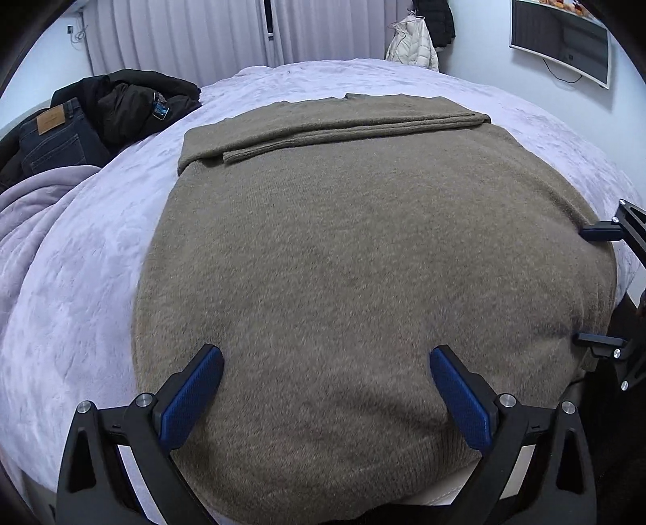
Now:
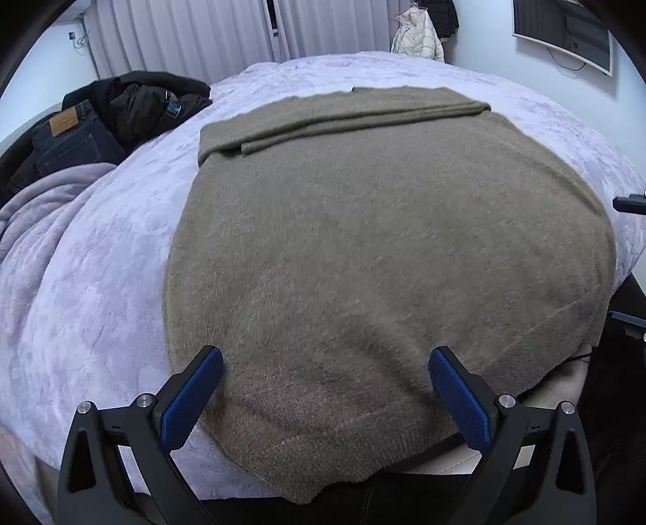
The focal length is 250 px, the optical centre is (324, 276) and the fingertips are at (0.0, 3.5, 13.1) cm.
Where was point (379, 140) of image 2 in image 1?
[373, 153]
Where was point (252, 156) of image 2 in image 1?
[233, 167]
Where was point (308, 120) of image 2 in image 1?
[296, 128]
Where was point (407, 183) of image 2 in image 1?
[405, 207]
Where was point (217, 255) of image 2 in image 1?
[190, 291]
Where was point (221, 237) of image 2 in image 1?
[194, 269]
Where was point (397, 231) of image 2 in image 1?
[394, 264]
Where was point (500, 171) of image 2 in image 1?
[504, 193]
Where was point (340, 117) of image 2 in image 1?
[332, 126]
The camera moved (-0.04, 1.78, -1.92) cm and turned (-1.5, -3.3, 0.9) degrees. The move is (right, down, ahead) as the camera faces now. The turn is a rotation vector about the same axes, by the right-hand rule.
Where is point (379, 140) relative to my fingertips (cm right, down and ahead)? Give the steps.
In image 1: (373, 153)
Lens distortion: too large to triangulate
Depth by eye ≈ 21.7 cm
Right of the camera ≈ 5.4 cm
Down from the camera ≈ -13.4 cm
From the fingertips = (right, down, depth) - fingertips = (5.4, -13.4, 21.7) - (0.0, 3.5, 13.1) = (5.4, -16.9, 8.6) cm
Would closing now pinch that exact spot? no
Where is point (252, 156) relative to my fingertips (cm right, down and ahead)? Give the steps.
In image 1: (233, 167)
Lens distortion: too large to triangulate
Depth by eye ≈ 24.0 cm
Right of the camera ≈ -7.9 cm
Down from the camera ≈ -13.0 cm
From the fingertips = (right, down, depth) - fingertips = (-7.9, -13.0, 24.0) - (0.0, 3.5, 13.1) = (-7.9, -16.5, 10.9) cm
Would closing now pinch that exact spot? no
